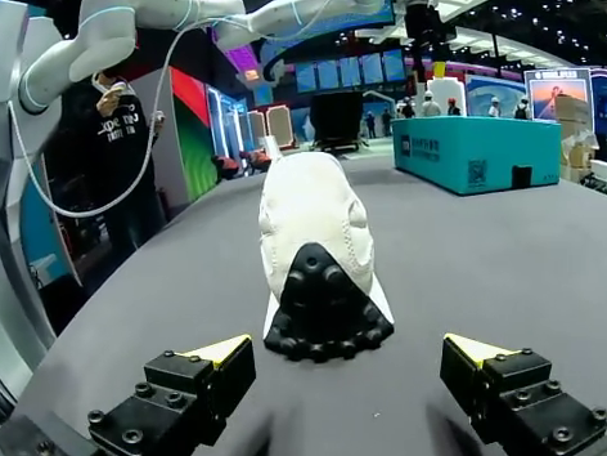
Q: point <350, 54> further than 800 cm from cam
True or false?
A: False.
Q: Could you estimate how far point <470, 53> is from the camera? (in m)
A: 5.331 m.
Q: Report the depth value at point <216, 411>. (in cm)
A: 7.4 cm.
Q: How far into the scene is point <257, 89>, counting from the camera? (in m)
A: 6.578 m.
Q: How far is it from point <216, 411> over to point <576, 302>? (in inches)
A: 10.1 in.
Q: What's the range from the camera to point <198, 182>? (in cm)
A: 485.8 cm.
